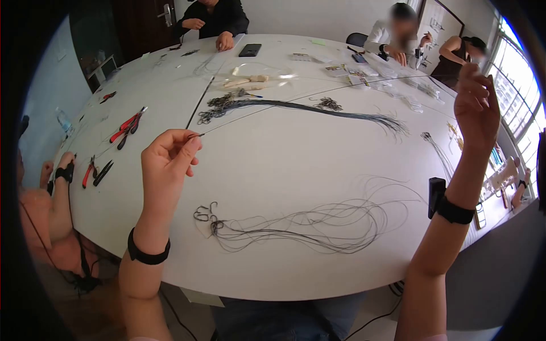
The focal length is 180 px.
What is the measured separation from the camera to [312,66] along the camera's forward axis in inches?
22.67

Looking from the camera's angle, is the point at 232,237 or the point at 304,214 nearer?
the point at 232,237

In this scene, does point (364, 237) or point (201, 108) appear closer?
point (364, 237)

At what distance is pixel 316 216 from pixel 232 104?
1.118 feet

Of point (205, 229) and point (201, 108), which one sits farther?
point (201, 108)

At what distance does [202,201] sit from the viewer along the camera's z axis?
0.920 ft

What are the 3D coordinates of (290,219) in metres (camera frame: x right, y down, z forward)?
(0.009, 0.077, 0.278)

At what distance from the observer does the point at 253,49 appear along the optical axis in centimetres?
63.9

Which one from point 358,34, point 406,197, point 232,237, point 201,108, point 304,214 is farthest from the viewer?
point 358,34

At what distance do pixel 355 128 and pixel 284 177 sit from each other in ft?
0.75

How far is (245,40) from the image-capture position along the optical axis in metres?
0.73

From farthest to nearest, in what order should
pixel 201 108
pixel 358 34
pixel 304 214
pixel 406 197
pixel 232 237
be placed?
pixel 358 34 → pixel 201 108 → pixel 406 197 → pixel 304 214 → pixel 232 237

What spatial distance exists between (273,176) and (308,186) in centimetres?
6.4

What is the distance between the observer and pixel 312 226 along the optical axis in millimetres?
273

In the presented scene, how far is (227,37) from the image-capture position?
0.59 metres

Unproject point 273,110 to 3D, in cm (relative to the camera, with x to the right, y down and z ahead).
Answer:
(-2.7, -15.2, 40.9)

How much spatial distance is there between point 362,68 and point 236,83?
51.4cm

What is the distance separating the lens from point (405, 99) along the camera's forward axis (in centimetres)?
53.6

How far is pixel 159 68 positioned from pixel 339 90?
862mm

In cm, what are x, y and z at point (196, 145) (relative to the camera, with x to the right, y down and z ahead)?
(-11.0, -3.4, 19.9)

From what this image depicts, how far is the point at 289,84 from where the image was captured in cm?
48.8

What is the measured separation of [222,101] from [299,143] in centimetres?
24.8

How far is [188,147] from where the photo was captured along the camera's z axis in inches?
7.38
